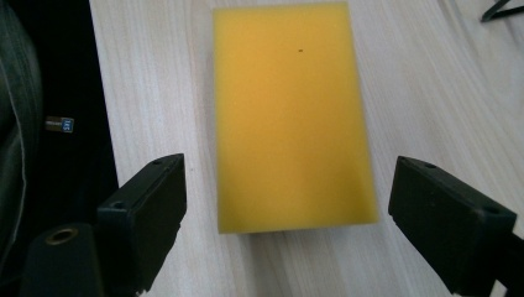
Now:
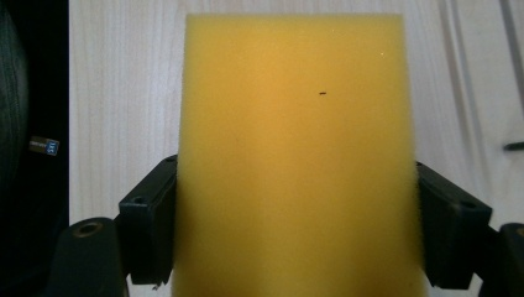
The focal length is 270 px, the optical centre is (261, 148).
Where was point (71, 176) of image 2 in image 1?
[108, 102]
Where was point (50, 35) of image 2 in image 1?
[53, 23]
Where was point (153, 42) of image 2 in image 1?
out of view
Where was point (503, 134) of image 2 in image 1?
[484, 9]
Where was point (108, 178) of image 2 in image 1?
[144, 98]
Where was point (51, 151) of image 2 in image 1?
[67, 129]
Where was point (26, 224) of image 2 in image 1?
[53, 199]
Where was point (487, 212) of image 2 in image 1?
on the gripper
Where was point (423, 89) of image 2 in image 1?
out of view
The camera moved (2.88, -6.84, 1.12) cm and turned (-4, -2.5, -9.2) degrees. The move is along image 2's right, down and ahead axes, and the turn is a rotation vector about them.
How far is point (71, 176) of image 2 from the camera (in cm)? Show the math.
In image 1: (108, 102)
Lens distortion: small
Corrected for the turn = (108, 102) rotated by (4, 2.5, 9.2) degrees = (131, 61)
Parallax in y = 61 - 176 = -115 px
Pixels from centre = 61 - 148 = -87 px
Depth = (focal length × move down - pixels from centre × move ahead) / parallax = (270 × (-6.84) - (-87) × 1.12) / (-115) = (-1846.8 - (-97.44)) / (-115) = -1749.36 / (-115) = 15.2 cm
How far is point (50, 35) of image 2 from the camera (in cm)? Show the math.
In image 1: (53, 23)
Lens distortion: small
Corrected for the turn = (53, 23) rotated by (4, 2.5, 9.2) degrees = (87, -28)
Parallax in y = -28 - 35 = -63 px
Pixels from centre = -28 - 148 = -176 px
Depth = (focal length × move down - pixels from centre × move ahead) / parallax = (270 × (-6.84) - (-176) × 1.12) / (-63) = (-1846.8 - (-197.12)) / (-63) = -1649.68 / (-63) = 26.2 cm
